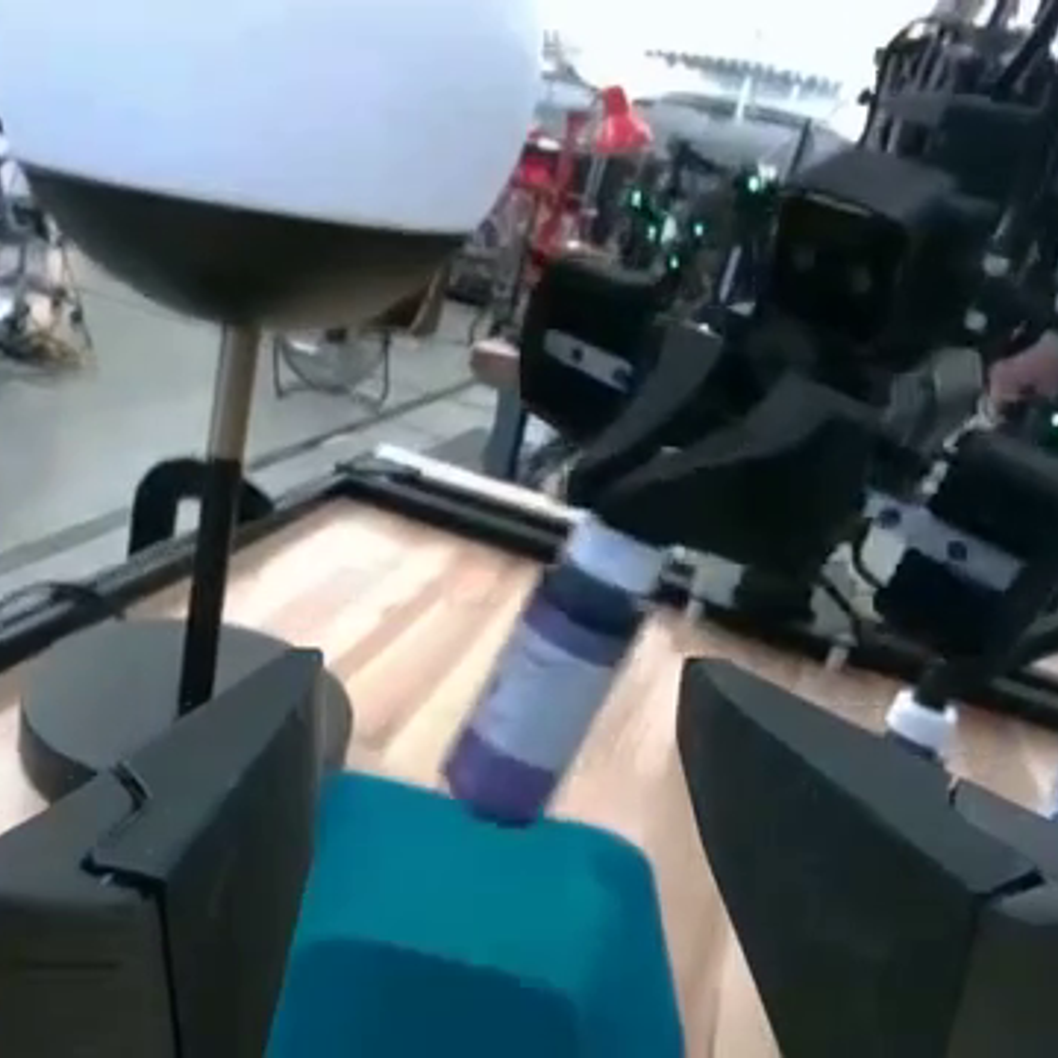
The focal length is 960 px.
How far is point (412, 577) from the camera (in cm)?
70.7
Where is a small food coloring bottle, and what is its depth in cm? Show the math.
Position in the image: (536, 683)
Edge pixels: (481, 812), (626, 533)
Size in the image = √((626 − 481)² + (812 − 533)²) = 314 px
Real size ≈ 9.5 cm
Depth = focal length × real size / size in the image = 960 × 9.5 / 314 = 29.0 cm
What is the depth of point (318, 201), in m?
0.29
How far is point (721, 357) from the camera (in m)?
0.29
